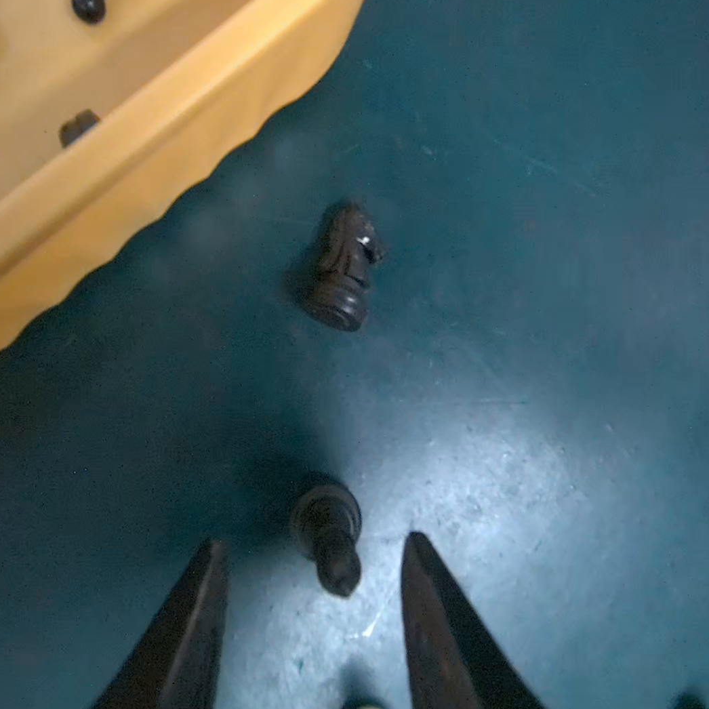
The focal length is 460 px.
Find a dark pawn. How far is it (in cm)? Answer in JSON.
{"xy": [326, 536], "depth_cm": 10.6}
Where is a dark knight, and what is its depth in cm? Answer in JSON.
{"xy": [343, 269], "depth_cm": 11.5}
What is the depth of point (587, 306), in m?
0.131
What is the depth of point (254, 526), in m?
0.120
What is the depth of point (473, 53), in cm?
13.1
